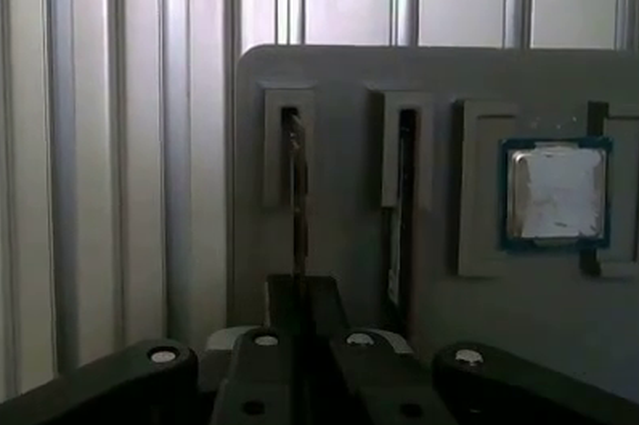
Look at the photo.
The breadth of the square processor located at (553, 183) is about 3.4 cm.
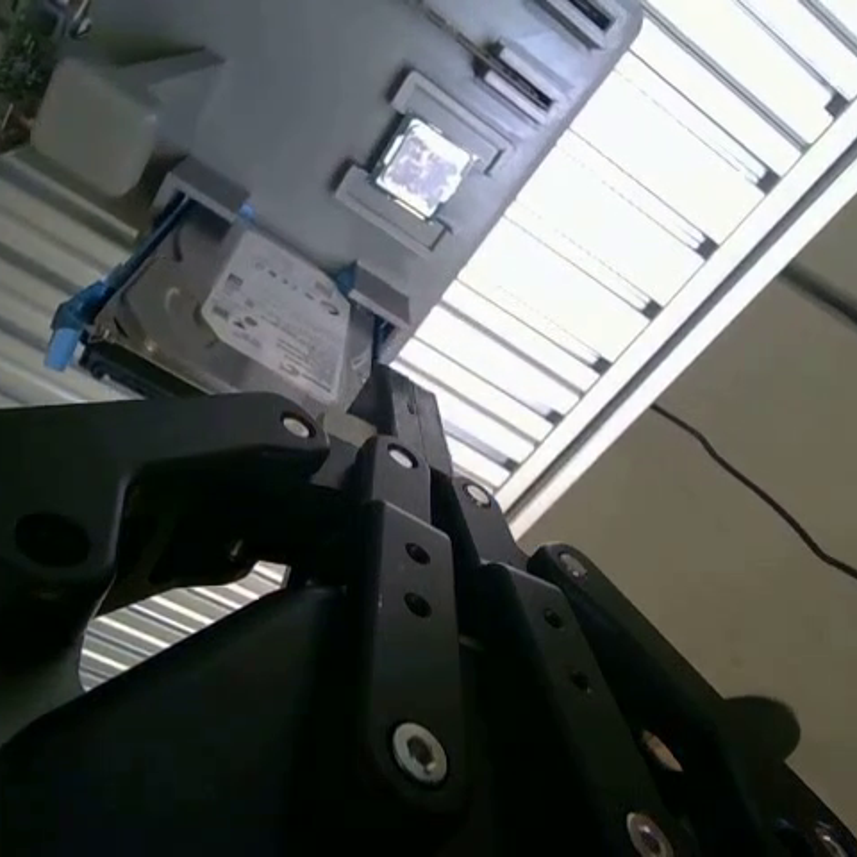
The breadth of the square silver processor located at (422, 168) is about 3.5 cm.
